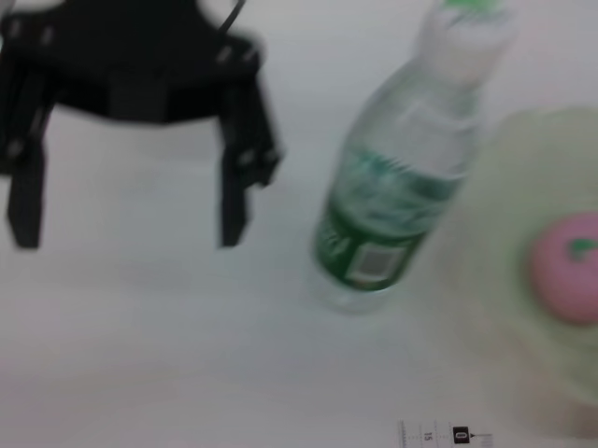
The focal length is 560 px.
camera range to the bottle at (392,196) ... 252 millimeters
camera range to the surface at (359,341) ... 325 millimeters
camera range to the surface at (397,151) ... 237 millimeters
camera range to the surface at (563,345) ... 347 millimeters
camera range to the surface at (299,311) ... 328 millimeters
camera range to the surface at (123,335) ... 302 millimeters
